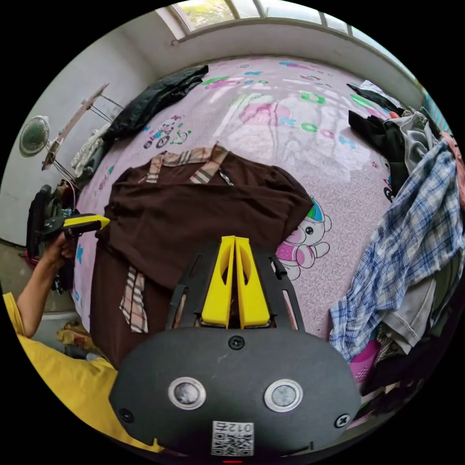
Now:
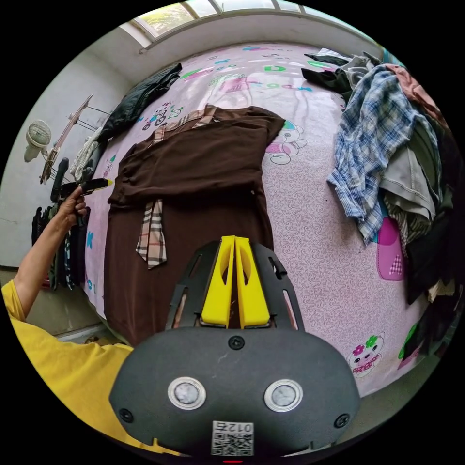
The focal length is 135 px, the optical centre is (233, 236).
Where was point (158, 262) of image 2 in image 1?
[140, 331]
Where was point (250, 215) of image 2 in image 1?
hidden
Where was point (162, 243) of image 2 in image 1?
[143, 318]
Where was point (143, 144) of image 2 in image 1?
[138, 173]
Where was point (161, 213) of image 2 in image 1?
[143, 291]
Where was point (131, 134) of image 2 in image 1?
[133, 146]
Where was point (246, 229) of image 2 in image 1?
hidden
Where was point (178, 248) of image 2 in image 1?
[160, 329]
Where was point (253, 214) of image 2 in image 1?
hidden
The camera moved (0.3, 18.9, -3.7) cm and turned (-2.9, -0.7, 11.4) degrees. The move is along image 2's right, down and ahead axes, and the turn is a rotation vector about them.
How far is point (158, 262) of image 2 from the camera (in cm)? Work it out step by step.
Match in image 1: (140, 331)
Lens distortion: too large to triangulate
Depth ≈ 27.5 cm
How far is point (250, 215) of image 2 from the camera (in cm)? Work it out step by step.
Match in image 1: hidden, so can't triangulate
Depth ≈ 24.1 cm
